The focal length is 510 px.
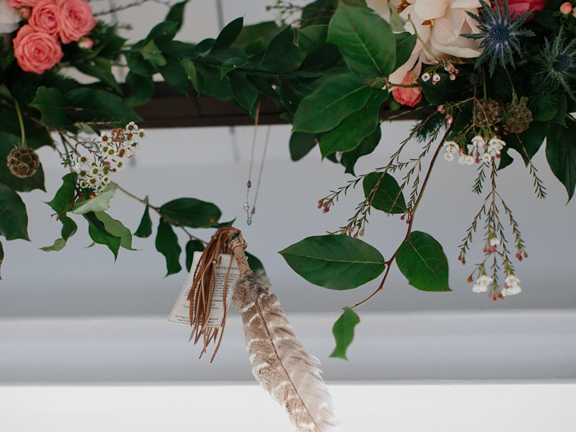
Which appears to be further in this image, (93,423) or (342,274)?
(93,423)

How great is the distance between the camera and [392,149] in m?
1.00

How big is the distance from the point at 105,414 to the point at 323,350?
375 millimetres

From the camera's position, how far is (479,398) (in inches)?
31.1

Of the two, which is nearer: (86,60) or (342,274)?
(342,274)

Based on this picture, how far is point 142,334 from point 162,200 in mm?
286

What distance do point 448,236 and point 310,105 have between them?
536 millimetres

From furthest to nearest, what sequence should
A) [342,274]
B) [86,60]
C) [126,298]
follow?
1. [126,298]
2. [86,60]
3. [342,274]

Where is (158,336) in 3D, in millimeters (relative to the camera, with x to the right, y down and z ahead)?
(-215, 201, 845)

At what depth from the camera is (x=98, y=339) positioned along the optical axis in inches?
33.0

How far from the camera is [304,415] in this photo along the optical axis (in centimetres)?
53

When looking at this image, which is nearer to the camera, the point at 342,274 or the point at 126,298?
the point at 342,274

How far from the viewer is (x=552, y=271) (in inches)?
35.1

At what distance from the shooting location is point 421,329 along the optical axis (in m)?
0.81

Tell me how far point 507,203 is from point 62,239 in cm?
76

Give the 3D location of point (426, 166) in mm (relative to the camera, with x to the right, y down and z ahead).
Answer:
(259, -92, 965)

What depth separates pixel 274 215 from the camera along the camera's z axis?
987mm

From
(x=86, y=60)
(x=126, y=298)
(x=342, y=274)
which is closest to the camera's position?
(x=342, y=274)

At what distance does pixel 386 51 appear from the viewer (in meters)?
0.49

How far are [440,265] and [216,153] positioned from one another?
0.59m

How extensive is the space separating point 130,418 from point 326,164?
1.91 ft

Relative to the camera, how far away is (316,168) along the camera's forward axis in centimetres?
101

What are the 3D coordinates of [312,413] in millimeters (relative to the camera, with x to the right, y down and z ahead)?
(25, 206, 533)
